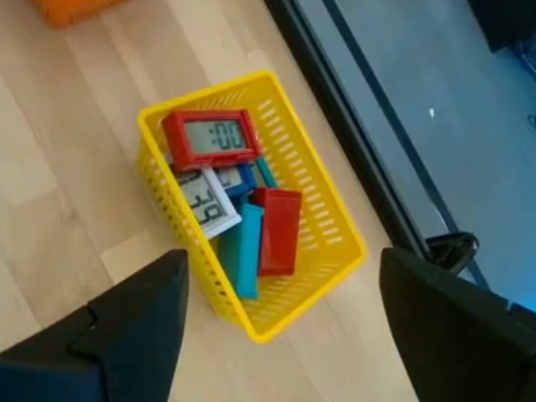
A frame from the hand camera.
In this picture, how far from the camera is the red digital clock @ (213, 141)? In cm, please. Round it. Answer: That's 28 cm.
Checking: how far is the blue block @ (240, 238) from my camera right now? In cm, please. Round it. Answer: About 29 cm.
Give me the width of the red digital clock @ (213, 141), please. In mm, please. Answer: Just about 36 mm.
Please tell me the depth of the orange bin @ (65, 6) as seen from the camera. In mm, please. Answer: 261 mm, roughly.
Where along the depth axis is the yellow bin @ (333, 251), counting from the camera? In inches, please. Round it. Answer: 13 in.
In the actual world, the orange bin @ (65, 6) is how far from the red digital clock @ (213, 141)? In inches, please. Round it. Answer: Around 5 in, point to point.
